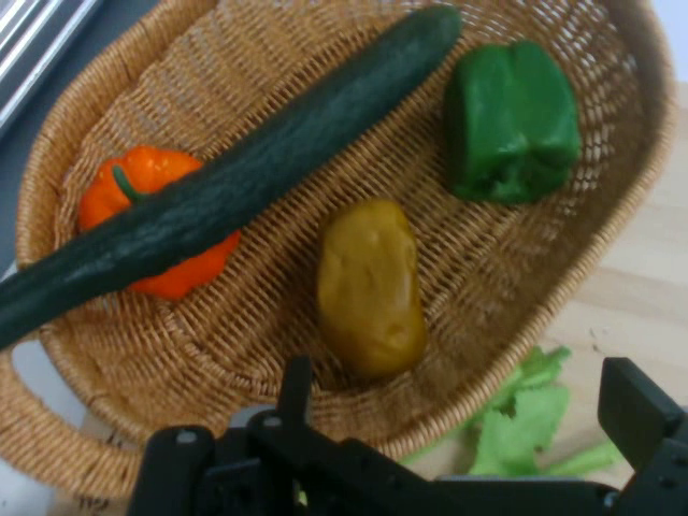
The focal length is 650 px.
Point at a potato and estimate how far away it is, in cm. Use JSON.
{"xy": [372, 286], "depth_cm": 31.6}
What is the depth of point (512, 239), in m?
0.371
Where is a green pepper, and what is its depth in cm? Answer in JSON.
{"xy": [512, 119], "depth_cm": 33.3}
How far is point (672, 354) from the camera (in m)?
0.356
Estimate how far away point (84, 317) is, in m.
0.335
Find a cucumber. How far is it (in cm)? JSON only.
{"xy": [268, 160], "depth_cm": 31.9}
